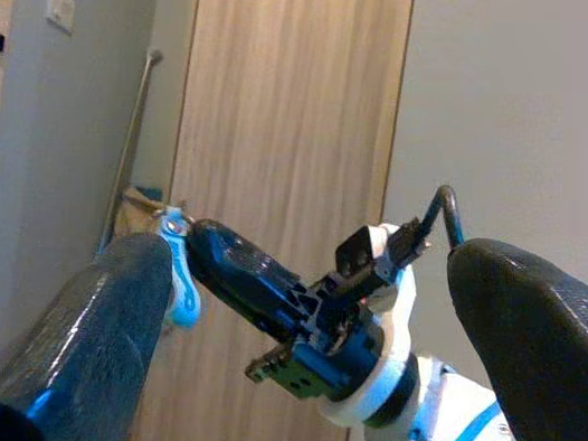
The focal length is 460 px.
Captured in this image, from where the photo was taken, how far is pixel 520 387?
0.08 meters

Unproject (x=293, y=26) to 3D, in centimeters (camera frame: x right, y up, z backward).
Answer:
(-0.2, 44.0, -103.6)

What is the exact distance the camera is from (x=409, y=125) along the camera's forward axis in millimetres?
900

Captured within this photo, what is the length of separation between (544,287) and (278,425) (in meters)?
0.93

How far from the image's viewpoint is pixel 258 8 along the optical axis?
1.07 m

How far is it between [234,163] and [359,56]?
1.190 feet

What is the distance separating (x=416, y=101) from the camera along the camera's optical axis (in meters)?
0.90

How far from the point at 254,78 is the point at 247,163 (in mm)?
200

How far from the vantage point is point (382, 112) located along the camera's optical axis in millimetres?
945

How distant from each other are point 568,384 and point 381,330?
0.542ft

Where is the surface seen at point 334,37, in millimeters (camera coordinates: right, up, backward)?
(88, 399, -1000)

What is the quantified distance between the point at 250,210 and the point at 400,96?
1.311ft

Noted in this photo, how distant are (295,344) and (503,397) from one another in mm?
144

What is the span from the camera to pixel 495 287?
0.09 metres

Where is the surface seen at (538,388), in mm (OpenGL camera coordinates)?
(40, -27, -75)

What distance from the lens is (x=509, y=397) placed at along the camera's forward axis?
0.273 ft

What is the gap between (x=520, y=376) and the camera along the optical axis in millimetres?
80

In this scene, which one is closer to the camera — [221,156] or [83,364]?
[83,364]

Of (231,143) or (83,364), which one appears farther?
(231,143)

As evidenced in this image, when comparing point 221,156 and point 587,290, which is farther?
point 221,156

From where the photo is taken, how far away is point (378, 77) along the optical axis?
37.86 inches
